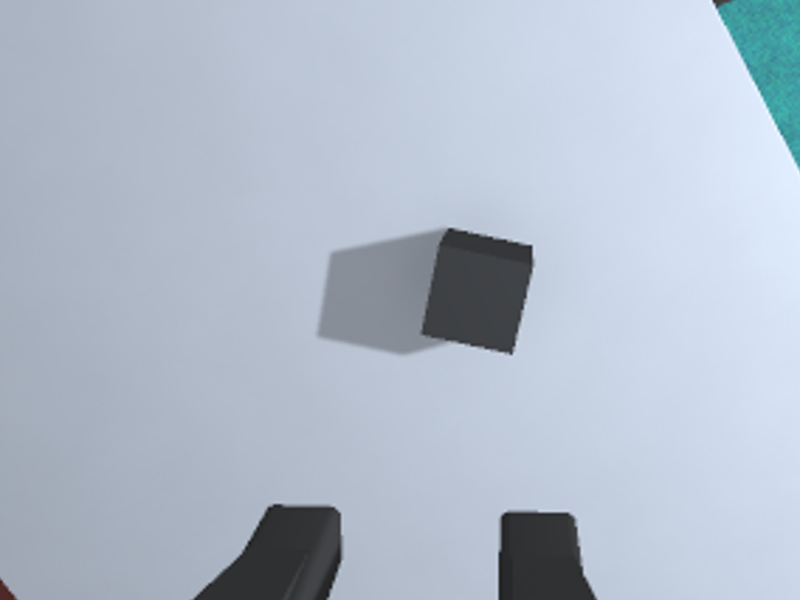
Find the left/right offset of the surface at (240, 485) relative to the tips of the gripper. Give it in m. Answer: For the surface at (240, 485): 0.17 m left.
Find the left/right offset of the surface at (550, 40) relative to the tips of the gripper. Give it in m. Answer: For the surface at (550, 40): 0.03 m right.
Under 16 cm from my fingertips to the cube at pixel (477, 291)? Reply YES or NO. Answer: NO
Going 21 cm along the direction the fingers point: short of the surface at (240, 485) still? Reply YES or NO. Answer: YES
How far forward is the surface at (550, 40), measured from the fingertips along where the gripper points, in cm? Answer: Approx. 34 cm.
